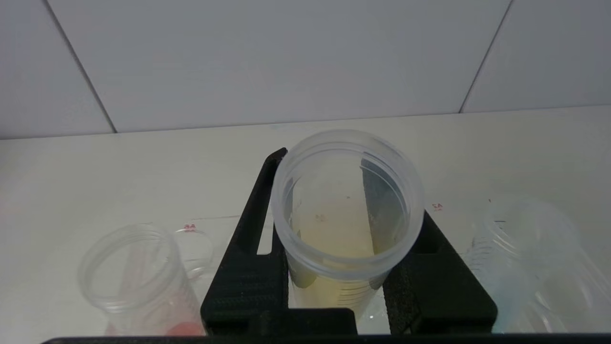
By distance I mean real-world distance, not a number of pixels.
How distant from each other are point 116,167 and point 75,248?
88 millimetres

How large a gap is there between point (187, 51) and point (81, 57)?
9.5cm

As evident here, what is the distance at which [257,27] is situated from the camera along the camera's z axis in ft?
0.892

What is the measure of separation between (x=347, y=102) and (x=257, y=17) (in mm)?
130

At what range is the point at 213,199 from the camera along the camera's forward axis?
28.8cm

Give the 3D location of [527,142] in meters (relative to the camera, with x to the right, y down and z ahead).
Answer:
(0.249, -0.030, 0.337)

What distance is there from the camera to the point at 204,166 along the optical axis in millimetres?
314

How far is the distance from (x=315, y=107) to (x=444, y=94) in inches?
5.77

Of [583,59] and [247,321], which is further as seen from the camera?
[583,59]

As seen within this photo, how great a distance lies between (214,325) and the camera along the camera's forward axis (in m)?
0.064

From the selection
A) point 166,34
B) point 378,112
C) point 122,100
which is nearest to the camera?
point 166,34

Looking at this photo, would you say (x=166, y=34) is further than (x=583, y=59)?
No

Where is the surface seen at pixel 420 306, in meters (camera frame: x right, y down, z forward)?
(0.025, 0.029, 0.064)

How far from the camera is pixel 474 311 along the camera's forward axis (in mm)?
63

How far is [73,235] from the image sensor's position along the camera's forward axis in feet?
0.846

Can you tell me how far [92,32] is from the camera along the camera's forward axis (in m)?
0.262

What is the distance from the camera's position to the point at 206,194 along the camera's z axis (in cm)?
29.1

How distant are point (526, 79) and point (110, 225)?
447 millimetres

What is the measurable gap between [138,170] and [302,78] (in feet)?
0.624

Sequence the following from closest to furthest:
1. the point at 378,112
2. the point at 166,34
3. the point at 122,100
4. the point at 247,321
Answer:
the point at 247,321 → the point at 166,34 → the point at 122,100 → the point at 378,112

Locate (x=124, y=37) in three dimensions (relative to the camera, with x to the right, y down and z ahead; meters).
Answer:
(-0.156, -0.115, 0.268)

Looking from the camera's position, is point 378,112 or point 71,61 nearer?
point 71,61

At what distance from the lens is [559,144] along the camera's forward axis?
33.6 centimetres
